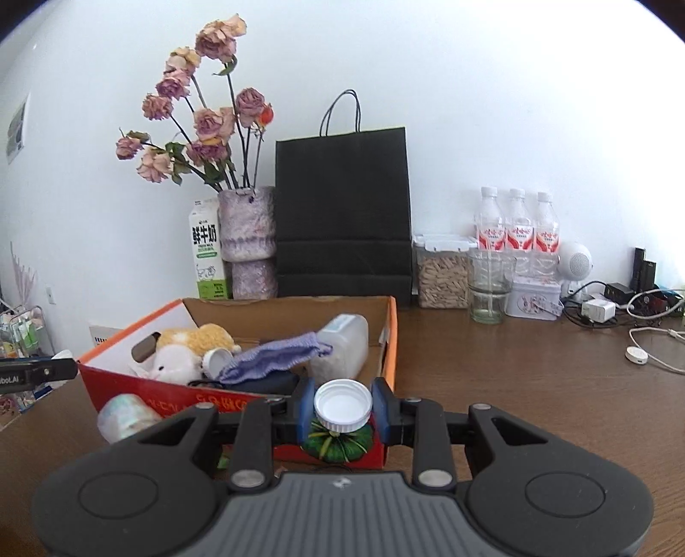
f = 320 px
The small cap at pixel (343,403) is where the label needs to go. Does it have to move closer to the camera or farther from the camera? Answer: Closer.
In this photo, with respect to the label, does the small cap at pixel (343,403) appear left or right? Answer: Left.
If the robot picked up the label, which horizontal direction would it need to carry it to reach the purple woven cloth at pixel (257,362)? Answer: Left.
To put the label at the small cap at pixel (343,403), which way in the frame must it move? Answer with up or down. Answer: Down.
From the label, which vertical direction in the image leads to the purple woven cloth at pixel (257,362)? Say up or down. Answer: Down.
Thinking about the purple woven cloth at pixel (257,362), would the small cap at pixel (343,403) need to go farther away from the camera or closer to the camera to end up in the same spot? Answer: Farther.
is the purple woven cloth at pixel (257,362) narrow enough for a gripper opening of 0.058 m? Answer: Yes.
